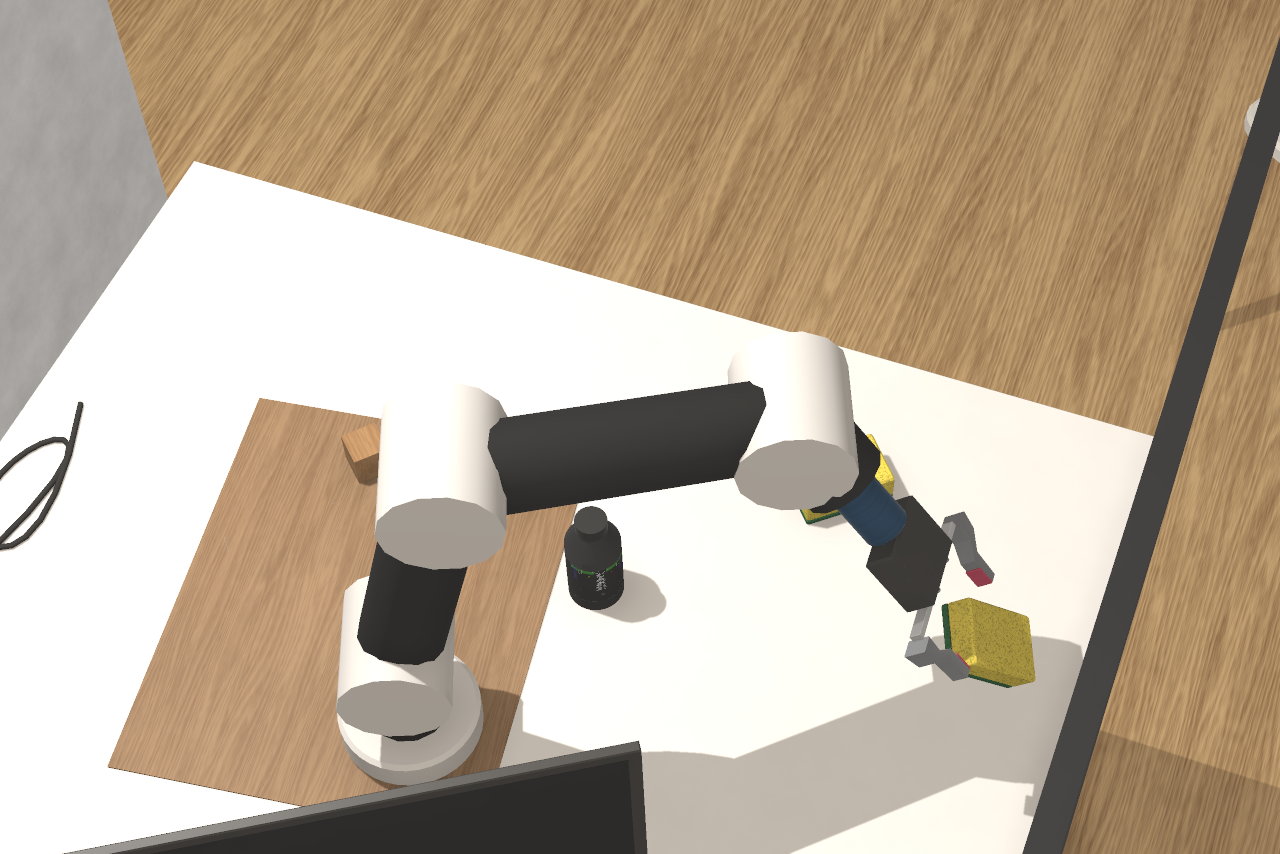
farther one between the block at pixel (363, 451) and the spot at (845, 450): The block at pixel (363, 451)
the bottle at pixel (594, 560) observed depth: 6 ft
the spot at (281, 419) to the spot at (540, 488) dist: 2 ft
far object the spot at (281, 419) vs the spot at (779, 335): The spot at (281, 419)
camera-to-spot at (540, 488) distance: 5 ft
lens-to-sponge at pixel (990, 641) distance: 6 ft
